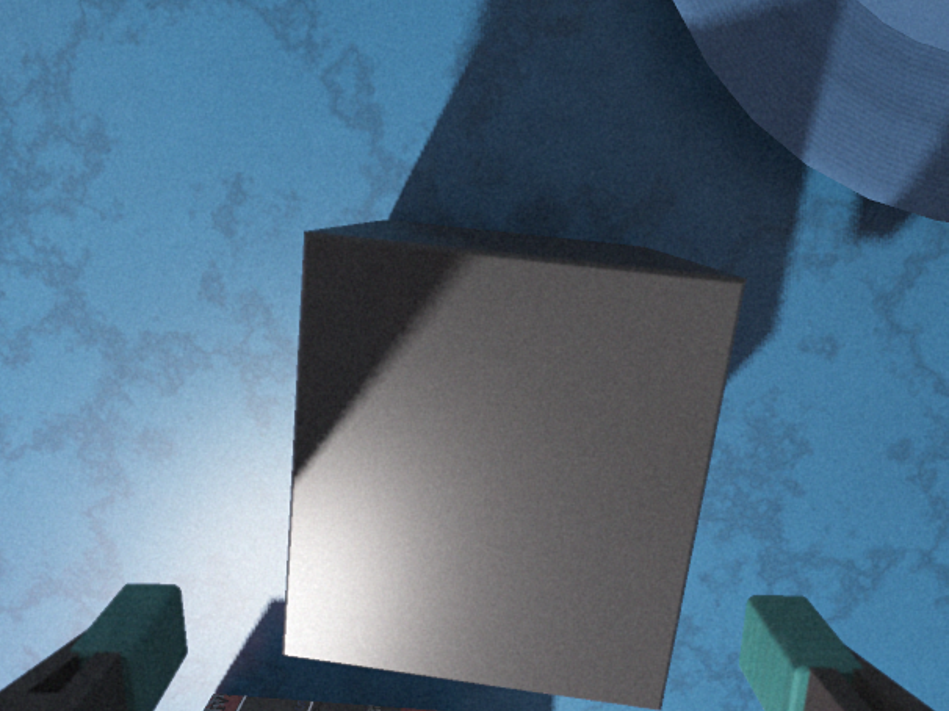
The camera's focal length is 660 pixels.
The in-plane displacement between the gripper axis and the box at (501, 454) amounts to 0.006 metres to the right and 0.024 metres up.
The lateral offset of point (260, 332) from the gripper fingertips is 0.057 metres to the left.
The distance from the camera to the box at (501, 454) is 0.107 metres.
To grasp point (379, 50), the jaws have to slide left.
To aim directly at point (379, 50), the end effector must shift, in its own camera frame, up.
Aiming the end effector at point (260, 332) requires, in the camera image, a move up.
